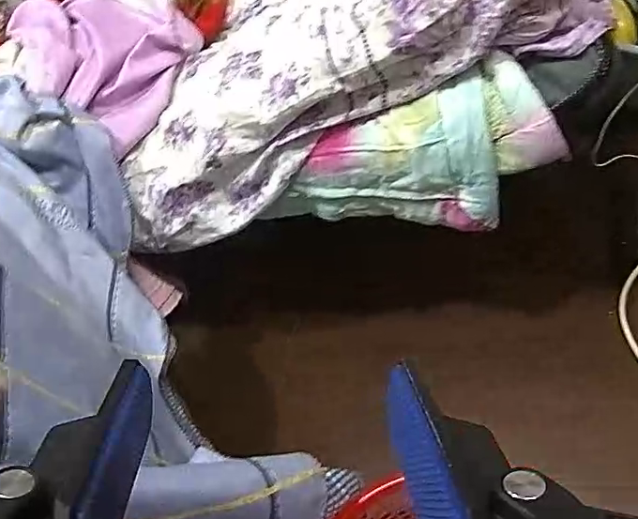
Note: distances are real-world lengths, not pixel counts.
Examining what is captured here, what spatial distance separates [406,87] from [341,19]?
0.270 ft

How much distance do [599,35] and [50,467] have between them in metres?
0.495

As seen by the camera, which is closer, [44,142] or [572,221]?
[44,142]

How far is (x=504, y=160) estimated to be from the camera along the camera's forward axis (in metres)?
0.477

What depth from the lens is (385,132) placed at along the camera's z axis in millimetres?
506

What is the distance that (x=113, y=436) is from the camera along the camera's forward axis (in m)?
0.091

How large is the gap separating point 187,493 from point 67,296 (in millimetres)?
279

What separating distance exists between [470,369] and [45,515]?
2.117 feet

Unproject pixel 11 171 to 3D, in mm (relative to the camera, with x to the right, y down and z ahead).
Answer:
(-321, -90, 541)

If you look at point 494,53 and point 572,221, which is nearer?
point 494,53

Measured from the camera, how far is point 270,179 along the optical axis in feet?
1.847

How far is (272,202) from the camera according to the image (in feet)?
1.953

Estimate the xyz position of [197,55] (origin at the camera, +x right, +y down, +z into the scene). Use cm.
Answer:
(-14.3, -24.2, 64.9)

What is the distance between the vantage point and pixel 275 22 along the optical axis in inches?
20.93

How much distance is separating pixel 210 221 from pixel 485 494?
1.834ft

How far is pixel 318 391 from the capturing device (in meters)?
0.742

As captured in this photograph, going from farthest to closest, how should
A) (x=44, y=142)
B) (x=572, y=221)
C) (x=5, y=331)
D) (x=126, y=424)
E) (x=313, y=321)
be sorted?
1. (x=313, y=321)
2. (x=572, y=221)
3. (x=44, y=142)
4. (x=5, y=331)
5. (x=126, y=424)

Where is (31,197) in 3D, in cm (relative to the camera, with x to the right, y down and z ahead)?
(-29.6, -6.2, 54.3)

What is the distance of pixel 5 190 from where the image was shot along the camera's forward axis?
1.709ft

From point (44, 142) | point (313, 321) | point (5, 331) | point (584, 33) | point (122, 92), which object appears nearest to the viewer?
point (5, 331)

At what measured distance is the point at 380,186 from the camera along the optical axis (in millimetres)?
538

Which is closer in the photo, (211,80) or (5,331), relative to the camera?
(5,331)

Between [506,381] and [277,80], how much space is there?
419 mm
